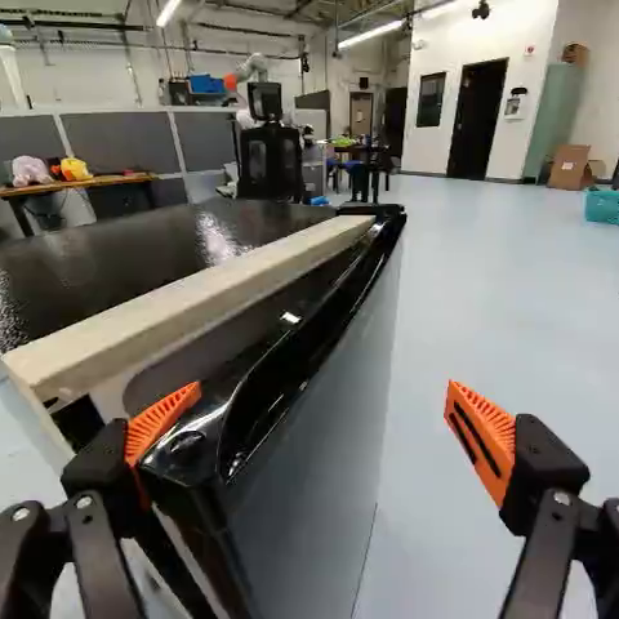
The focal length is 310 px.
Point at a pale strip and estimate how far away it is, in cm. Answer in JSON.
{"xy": [195, 310], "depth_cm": 22.5}
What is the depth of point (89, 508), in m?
0.100
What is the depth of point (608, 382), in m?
1.284
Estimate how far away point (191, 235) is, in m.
0.385
